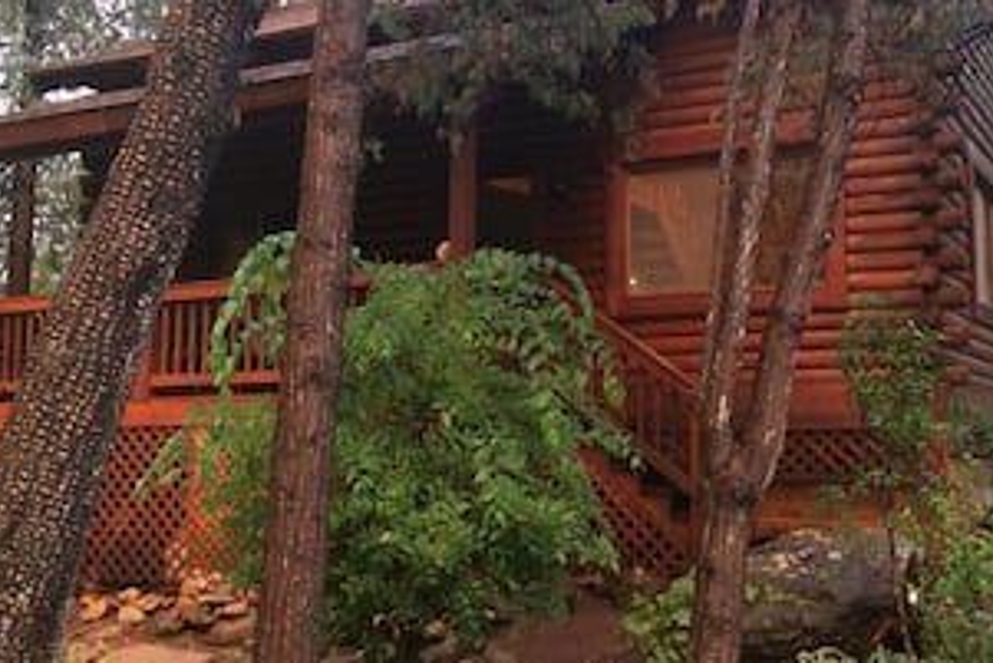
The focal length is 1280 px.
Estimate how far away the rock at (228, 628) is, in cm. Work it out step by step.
Endpoints: (202, 638), (254, 627)
Physical size ≈ 36.8 cm
Size in the image = √((254 − 202)² + (638 − 627)²) = 53 px
Distance = focal length × physical size / size in the image = 1280 × 36.8 / 53 = 888.8 cm
